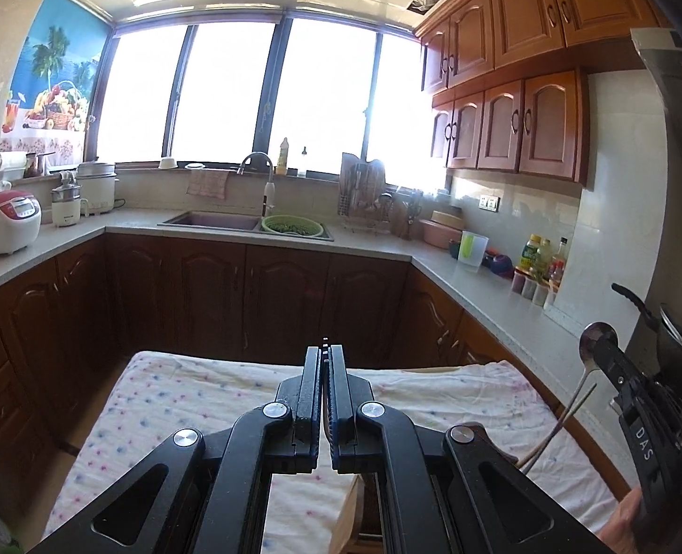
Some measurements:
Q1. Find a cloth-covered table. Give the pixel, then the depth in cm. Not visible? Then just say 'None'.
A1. (184,395), 36.5cm

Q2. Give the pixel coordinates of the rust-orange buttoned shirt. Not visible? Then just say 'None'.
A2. None

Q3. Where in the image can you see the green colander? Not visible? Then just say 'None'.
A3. (293,226)

